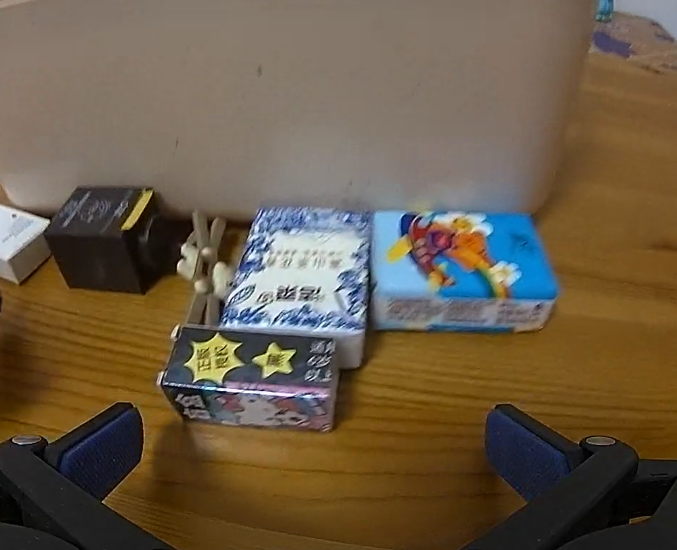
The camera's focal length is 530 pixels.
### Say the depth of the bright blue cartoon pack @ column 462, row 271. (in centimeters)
The camera is 18.4 cm from the bright blue cartoon pack @ column 462, row 271.

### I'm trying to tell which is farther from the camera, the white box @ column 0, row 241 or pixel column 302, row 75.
The white box @ column 0, row 241.

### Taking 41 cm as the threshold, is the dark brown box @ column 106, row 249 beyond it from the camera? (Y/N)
N

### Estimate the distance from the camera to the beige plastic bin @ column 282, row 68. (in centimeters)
I'd estimate 16.9 cm.

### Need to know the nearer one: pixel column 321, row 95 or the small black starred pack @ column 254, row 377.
The small black starred pack @ column 254, row 377, it seems.

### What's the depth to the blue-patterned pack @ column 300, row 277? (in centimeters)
It's roughly 18.3 cm from the lens.

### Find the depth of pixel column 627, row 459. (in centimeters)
Its depth is about 8.1 cm.

